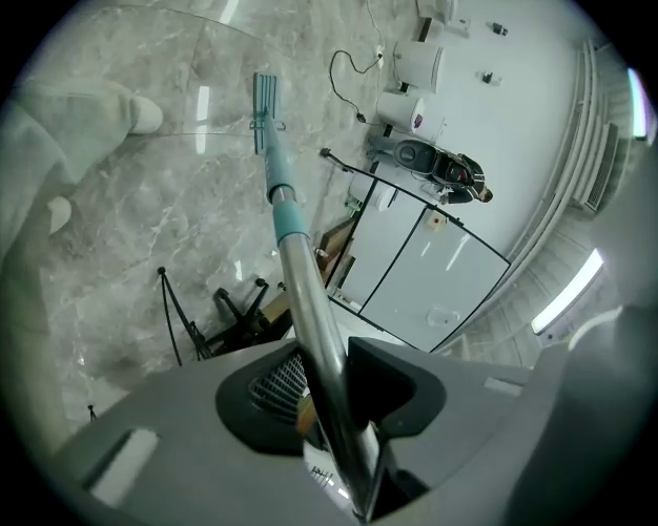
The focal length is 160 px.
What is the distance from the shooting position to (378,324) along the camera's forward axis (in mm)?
1569

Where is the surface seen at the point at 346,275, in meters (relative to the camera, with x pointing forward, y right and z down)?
(3.381, 0.373, 0.272)

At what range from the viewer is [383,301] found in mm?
1478

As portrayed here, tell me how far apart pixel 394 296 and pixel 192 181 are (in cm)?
160.8

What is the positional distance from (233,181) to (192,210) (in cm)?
22.1

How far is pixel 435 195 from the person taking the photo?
6.461 ft

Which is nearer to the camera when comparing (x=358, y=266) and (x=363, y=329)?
(x=358, y=266)

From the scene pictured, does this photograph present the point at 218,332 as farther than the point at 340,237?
No

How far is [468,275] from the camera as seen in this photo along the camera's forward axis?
1.075 m

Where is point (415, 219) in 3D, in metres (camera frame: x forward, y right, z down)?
(2.285, 1.370, -0.684)

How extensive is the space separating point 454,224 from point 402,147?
1003 millimetres

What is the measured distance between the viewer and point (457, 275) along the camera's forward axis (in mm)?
1116

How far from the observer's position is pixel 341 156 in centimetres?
129.3

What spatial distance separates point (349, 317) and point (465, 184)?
348.0 centimetres

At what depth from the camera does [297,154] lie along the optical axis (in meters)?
0.846

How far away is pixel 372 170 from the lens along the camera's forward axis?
2.186m

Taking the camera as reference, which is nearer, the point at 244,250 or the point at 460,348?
the point at 244,250
